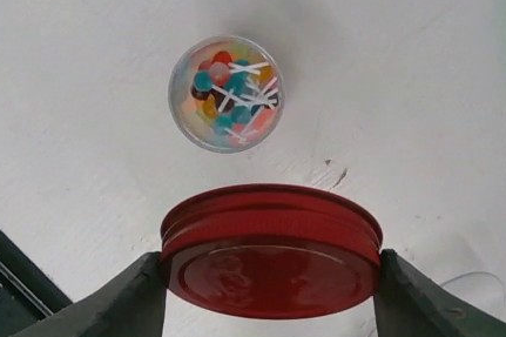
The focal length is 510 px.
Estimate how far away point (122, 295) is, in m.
0.105
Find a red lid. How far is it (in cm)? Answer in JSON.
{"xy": [270, 247], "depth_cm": 12.5}
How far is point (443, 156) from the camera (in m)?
0.397
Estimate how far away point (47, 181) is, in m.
0.393
